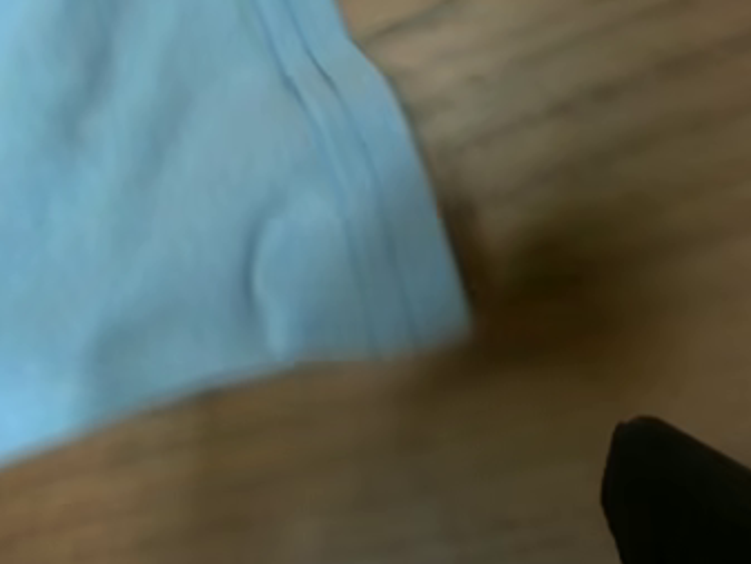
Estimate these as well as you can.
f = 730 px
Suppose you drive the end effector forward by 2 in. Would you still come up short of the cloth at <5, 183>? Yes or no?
Yes.
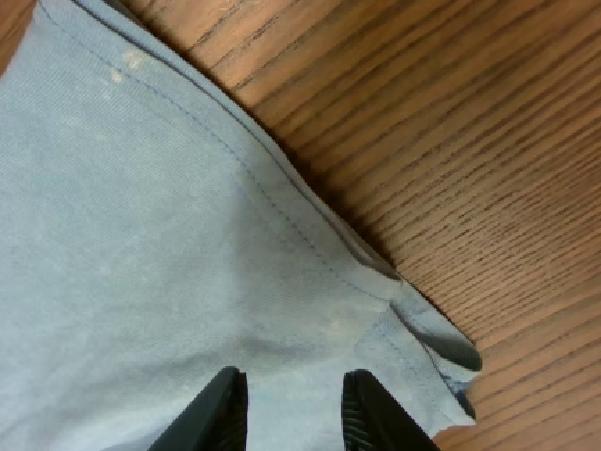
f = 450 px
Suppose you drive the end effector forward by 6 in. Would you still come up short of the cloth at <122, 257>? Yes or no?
No.
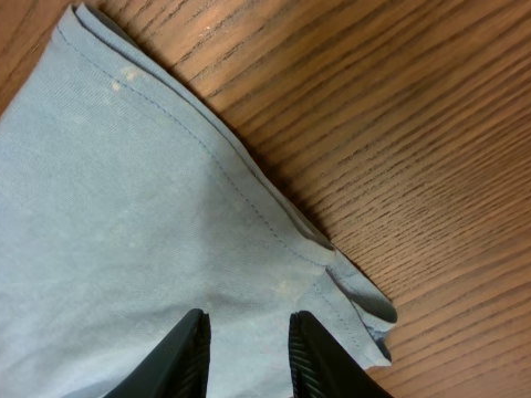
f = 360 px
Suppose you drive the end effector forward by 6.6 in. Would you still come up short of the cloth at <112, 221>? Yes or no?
No.
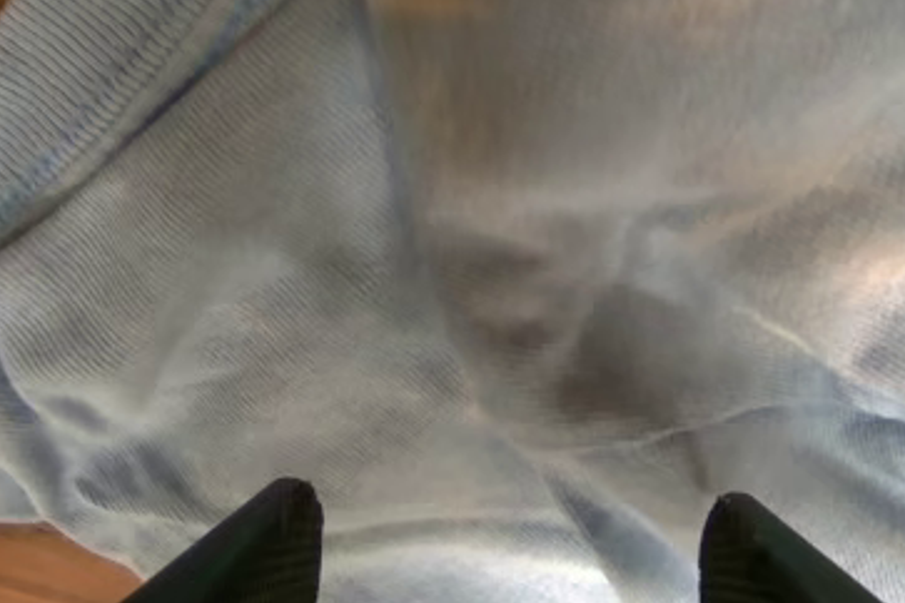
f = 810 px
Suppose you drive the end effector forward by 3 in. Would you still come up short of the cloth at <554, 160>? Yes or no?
No.
